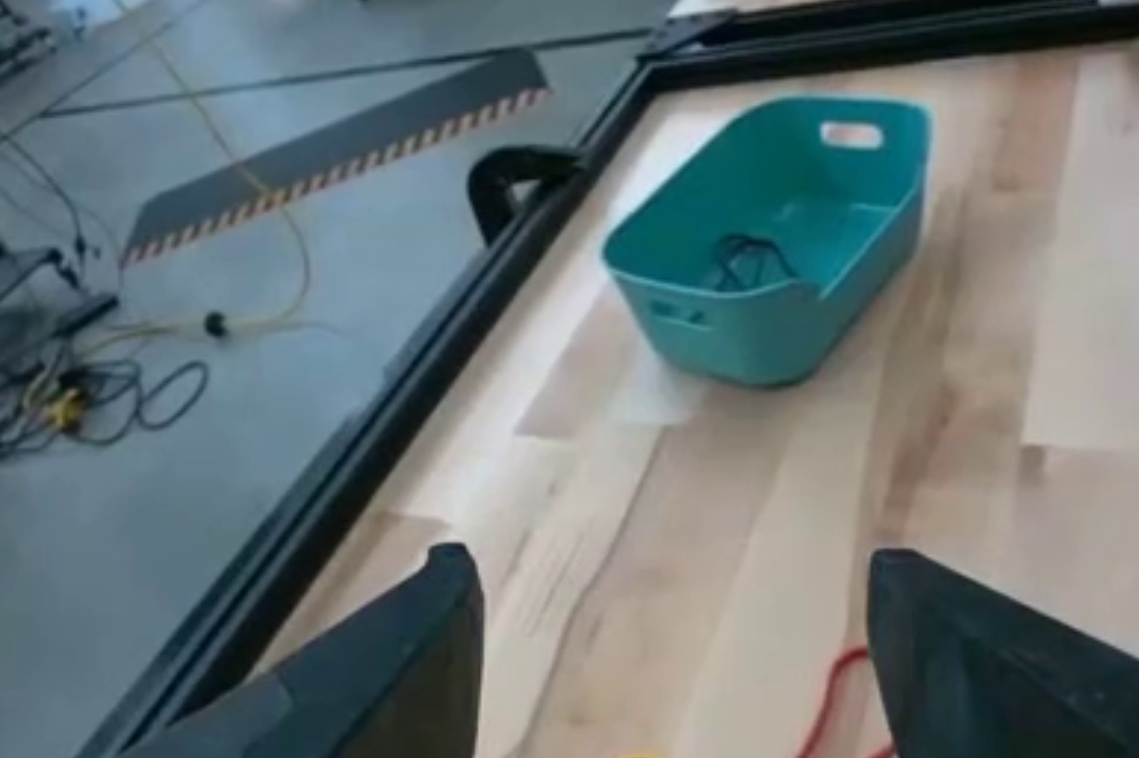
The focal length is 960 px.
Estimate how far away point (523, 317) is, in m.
0.519
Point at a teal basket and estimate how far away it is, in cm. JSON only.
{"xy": [771, 237], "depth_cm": 49.3}
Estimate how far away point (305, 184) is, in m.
3.058
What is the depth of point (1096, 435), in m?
0.346
